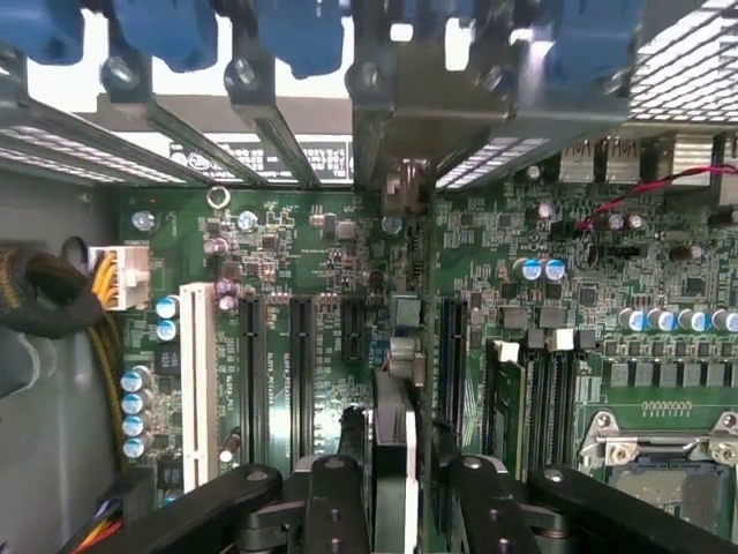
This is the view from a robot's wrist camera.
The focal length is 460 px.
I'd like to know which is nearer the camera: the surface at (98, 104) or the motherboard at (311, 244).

the surface at (98, 104)

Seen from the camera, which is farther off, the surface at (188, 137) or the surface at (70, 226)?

the surface at (70, 226)

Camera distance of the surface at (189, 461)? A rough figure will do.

18 cm

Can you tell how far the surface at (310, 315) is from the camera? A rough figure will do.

19 cm

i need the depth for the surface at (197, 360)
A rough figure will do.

18 cm

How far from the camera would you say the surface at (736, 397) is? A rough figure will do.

19 cm

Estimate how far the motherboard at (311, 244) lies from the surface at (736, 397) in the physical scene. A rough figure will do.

19 cm

